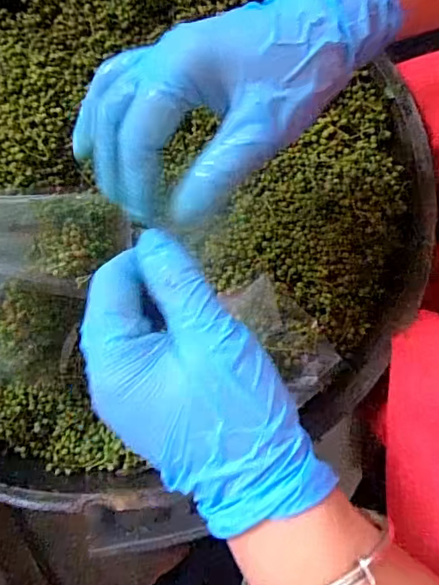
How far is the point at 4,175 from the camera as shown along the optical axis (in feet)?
1.234

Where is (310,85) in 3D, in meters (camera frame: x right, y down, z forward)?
(0.040, -0.093, 0.205)

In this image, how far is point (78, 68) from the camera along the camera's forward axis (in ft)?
1.258

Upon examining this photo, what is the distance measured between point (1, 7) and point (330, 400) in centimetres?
43.1

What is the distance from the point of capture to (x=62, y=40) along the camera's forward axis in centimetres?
38.4

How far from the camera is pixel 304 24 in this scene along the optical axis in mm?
201

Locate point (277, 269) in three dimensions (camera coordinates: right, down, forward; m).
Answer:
(0.045, -0.020, 0.378)

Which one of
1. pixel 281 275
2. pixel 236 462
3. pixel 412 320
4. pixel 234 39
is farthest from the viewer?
pixel 281 275

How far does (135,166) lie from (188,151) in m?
0.027

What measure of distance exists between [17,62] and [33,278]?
0.627ft

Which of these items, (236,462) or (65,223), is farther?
(65,223)

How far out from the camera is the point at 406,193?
14.60 inches

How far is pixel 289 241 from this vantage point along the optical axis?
0.380 m

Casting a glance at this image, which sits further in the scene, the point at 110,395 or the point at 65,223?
the point at 65,223

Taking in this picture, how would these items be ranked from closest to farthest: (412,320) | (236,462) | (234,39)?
(236,462), (234,39), (412,320)

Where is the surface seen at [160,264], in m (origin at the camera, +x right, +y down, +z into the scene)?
(-0.026, -0.013, 0.206)

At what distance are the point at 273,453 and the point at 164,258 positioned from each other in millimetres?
89

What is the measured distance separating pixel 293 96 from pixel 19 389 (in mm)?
318

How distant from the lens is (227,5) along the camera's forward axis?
41.6cm

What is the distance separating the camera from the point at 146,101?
0.202 meters

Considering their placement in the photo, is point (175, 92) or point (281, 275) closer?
point (175, 92)

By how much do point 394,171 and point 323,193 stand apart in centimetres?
5.9

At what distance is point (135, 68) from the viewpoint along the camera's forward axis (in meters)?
0.226
